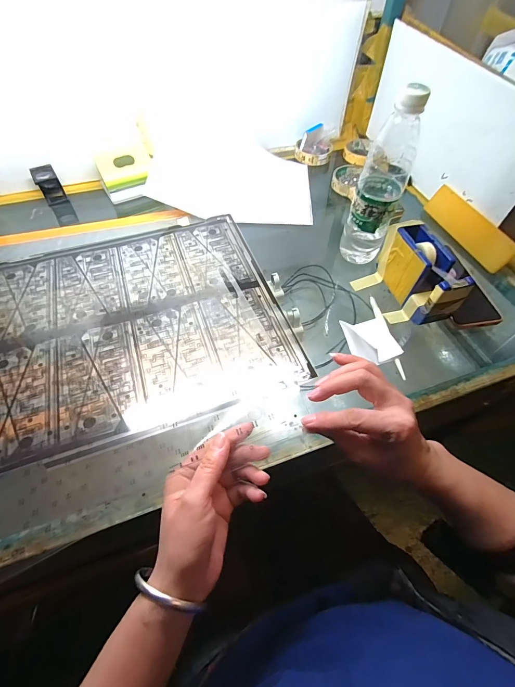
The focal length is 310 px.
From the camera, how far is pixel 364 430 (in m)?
0.259

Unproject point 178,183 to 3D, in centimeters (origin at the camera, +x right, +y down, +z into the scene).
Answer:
(-16.4, -33.1, 64.6)

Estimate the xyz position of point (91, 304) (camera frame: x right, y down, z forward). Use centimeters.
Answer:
(-24.2, -5.7, 45.5)

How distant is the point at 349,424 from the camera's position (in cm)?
26.2

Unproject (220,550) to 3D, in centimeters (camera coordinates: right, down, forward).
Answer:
(-3.2, 17.8, 26.8)

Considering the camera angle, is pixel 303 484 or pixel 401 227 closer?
pixel 401 227

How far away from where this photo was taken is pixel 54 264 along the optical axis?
505mm

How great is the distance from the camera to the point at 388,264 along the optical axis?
1.539 ft

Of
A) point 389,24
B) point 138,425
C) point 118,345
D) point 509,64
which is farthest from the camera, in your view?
point 389,24

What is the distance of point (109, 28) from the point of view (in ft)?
1.961

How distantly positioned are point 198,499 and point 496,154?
0.639 m

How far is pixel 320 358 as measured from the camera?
61.8 cm

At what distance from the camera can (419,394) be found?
1.276 ft

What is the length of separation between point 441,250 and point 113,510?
496 mm

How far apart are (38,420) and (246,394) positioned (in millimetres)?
240

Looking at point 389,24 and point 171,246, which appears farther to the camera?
point 389,24

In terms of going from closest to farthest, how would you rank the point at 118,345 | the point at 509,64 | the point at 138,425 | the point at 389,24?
the point at 138,425
the point at 118,345
the point at 509,64
the point at 389,24

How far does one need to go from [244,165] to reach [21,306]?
0.509 meters

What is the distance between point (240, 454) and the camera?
0.914 feet

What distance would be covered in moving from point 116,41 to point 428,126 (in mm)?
620

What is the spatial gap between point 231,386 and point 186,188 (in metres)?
0.477

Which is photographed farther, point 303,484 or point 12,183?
point 12,183

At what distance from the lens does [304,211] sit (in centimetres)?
60.5
